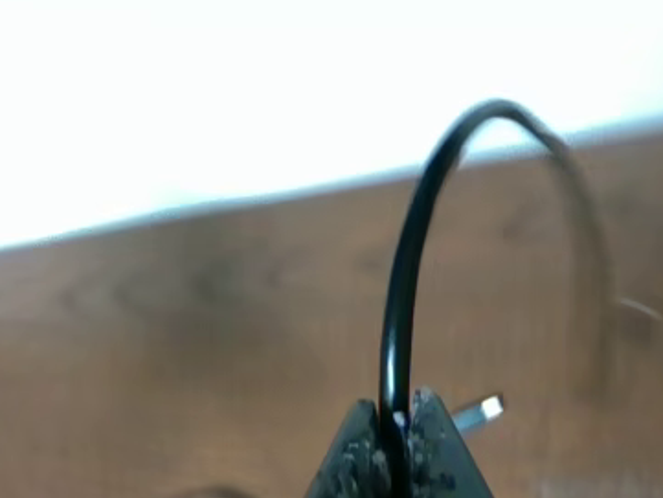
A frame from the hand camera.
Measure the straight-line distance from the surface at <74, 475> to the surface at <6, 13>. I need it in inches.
16.5 in.
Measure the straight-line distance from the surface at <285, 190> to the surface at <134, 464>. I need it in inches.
12.2 in.
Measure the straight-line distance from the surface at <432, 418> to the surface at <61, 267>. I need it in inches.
30.9 in.
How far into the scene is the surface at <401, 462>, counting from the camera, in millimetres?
73 mm.
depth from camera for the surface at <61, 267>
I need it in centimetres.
78.4 cm.
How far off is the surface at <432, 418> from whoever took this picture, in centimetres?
8.3 cm.
